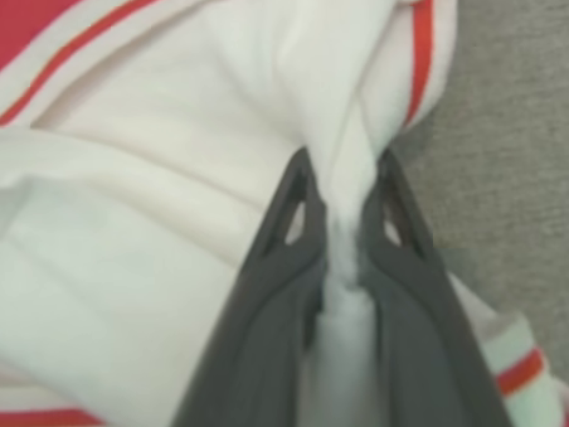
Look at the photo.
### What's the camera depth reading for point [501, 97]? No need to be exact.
13 centimetres

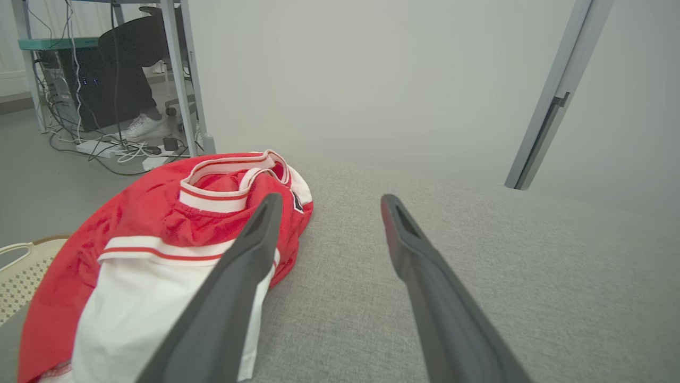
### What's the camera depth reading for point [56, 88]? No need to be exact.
138 centimetres

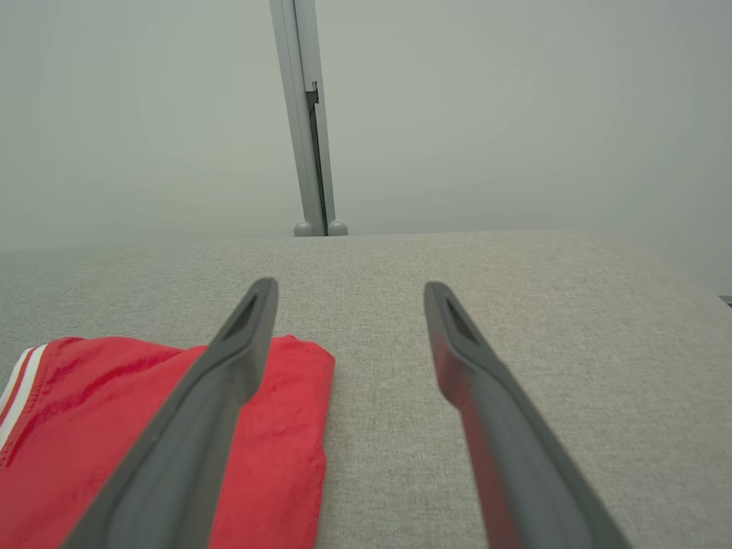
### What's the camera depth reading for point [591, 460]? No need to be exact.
22 centimetres

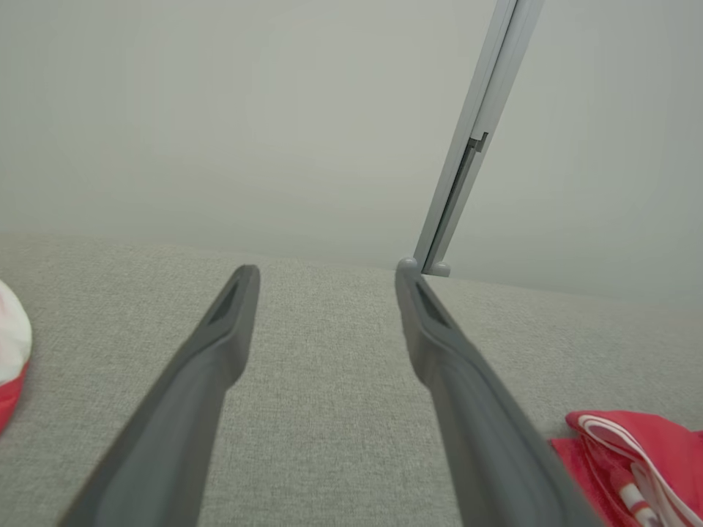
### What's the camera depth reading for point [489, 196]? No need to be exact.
69 centimetres

